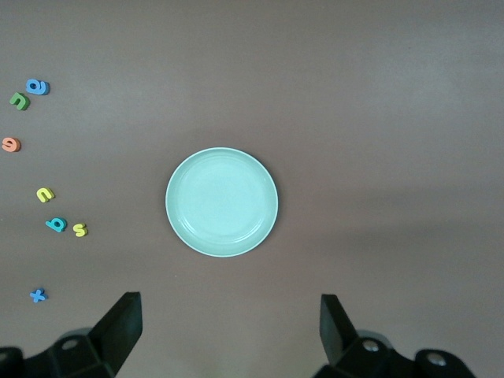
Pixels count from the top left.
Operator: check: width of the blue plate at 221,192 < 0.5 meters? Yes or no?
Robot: yes
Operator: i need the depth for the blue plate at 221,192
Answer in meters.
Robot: 0.554
